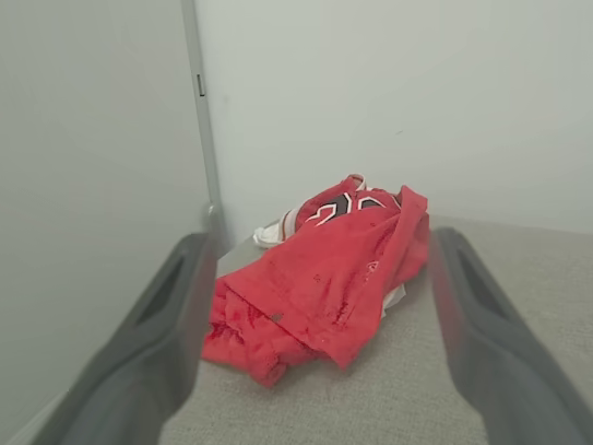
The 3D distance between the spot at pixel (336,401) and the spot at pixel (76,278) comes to 50.7cm.
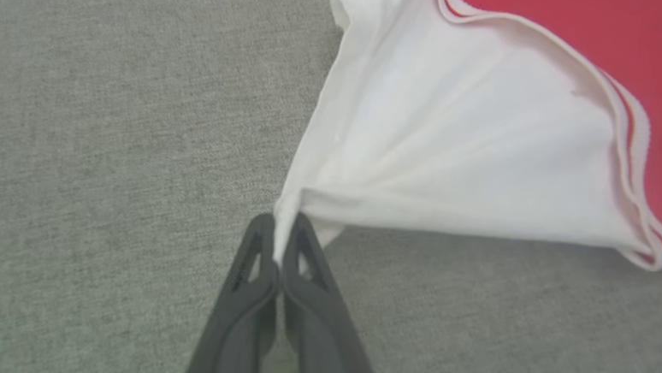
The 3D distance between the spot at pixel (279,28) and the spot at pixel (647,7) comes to 18.0cm.
